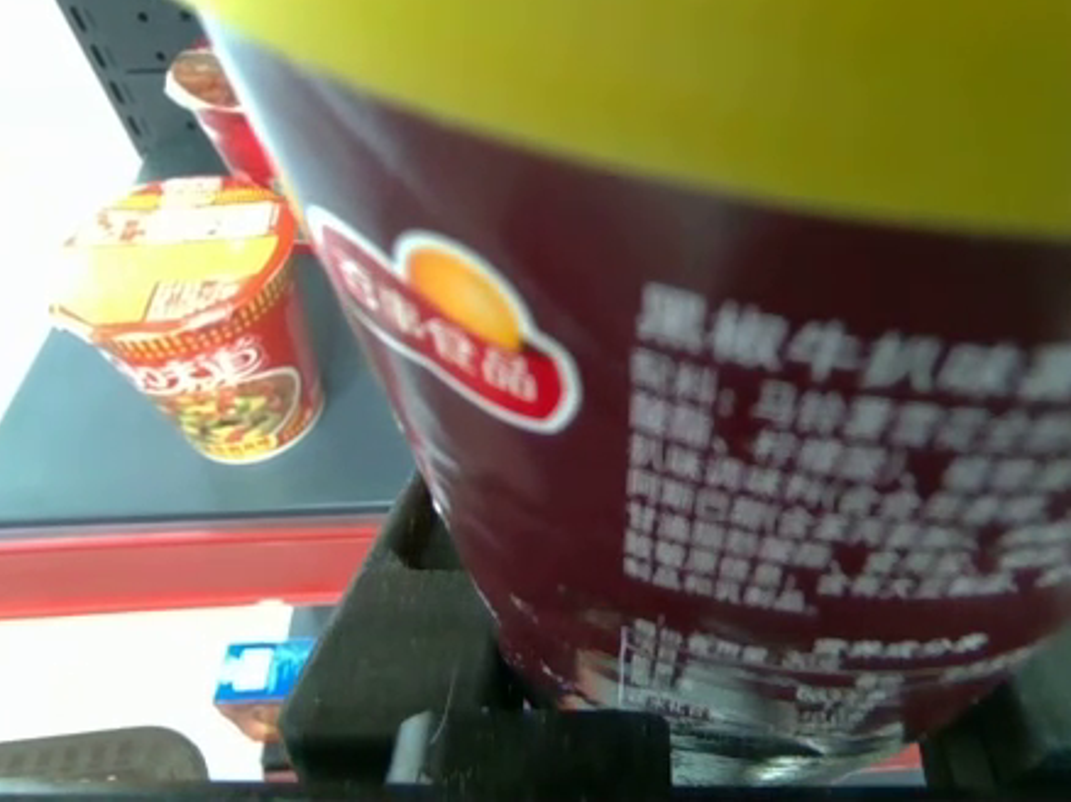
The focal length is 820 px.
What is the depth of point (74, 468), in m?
0.36
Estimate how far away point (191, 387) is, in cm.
30.9
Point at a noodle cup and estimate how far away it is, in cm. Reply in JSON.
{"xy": [177, 297], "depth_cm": 29.1}
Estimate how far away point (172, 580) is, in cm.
35.1
